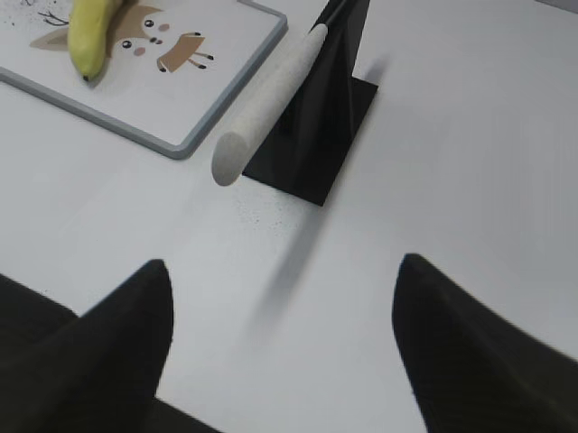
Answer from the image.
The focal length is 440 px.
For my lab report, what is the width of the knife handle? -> Close to 2.0 centimetres.
